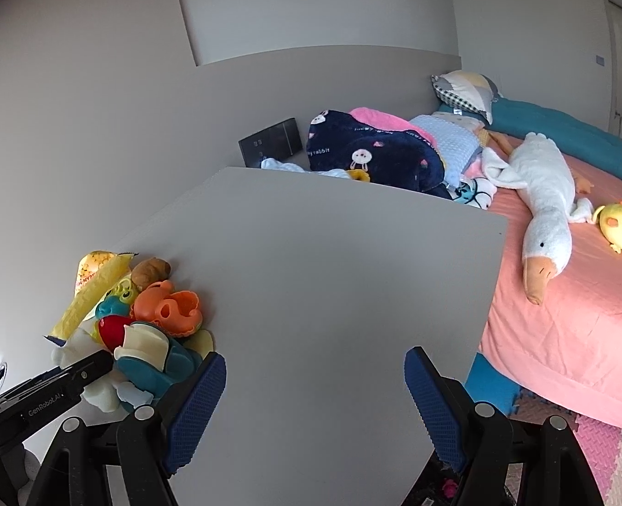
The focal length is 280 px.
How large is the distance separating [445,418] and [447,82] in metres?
1.797

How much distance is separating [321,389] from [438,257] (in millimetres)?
151

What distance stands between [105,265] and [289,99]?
543mm

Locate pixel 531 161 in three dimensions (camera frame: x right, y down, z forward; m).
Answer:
(0.723, -0.326, 0.690)

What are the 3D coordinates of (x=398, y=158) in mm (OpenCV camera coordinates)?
(162, -180, 491)

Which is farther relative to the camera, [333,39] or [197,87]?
[333,39]

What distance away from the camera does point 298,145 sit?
66.4 cm

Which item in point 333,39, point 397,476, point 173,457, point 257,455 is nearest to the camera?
point 173,457

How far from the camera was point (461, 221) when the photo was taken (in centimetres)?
26.5

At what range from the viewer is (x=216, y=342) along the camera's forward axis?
20.3cm

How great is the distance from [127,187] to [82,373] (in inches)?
13.63

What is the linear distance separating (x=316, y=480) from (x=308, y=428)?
0.033 metres

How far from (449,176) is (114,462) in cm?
79.7

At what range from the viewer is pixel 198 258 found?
0.297 meters

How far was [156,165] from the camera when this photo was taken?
16.53 inches

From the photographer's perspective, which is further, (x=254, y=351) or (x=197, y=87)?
(x=197, y=87)

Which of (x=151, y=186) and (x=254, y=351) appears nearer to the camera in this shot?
(x=254, y=351)

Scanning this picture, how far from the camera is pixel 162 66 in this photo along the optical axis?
35.6 cm

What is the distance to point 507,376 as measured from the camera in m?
0.676

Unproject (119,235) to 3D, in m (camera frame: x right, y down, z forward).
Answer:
(-0.322, -0.037, 0.397)

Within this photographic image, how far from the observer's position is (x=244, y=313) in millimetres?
222

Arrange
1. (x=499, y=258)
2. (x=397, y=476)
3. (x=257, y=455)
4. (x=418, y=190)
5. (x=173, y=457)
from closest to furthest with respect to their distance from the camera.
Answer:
(x=173, y=457) < (x=397, y=476) < (x=257, y=455) < (x=499, y=258) < (x=418, y=190)

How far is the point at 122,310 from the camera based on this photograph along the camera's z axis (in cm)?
21.9
